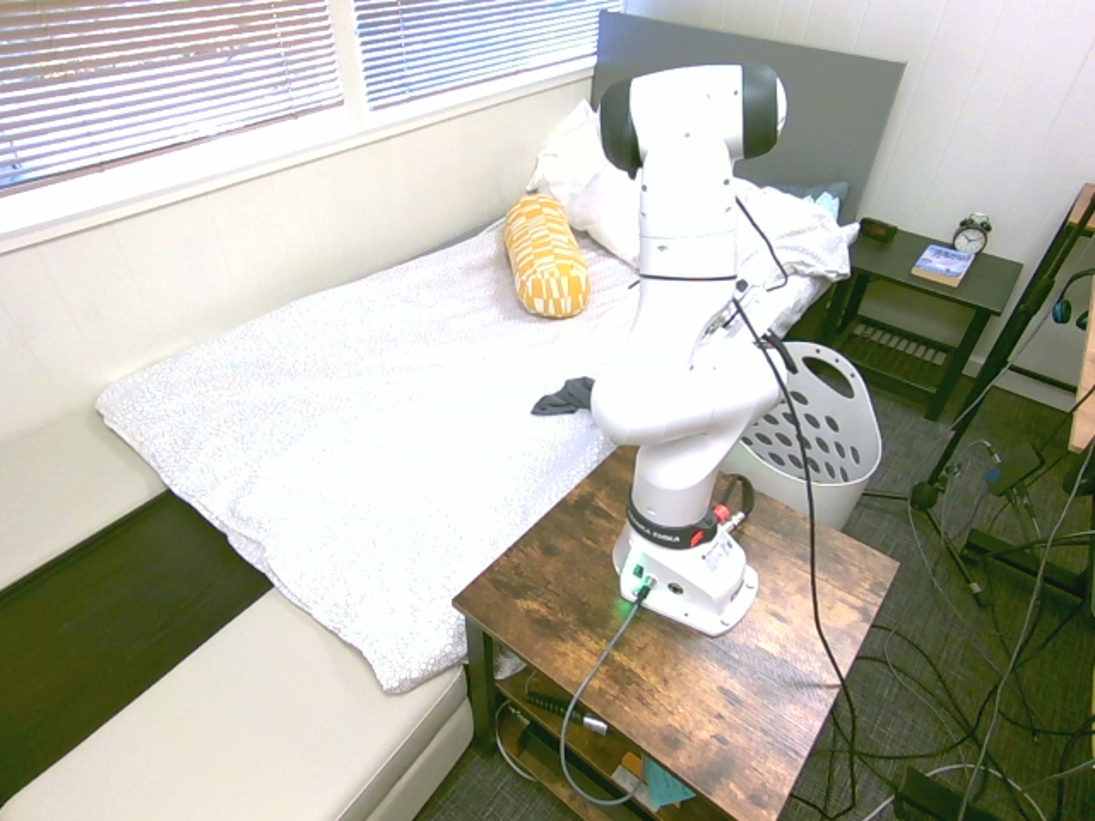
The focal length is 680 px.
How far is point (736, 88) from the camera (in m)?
0.73
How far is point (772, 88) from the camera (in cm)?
73.2
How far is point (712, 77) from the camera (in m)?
0.74
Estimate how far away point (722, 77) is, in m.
0.74
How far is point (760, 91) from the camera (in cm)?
72.9
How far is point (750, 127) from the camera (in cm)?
74.3
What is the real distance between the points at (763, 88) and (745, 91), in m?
0.02
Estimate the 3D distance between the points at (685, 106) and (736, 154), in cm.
8.2
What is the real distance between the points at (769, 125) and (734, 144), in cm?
4.0
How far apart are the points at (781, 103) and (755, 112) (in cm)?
3.8
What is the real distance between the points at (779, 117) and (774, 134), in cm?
1.8
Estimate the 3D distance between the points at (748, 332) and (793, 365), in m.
0.11
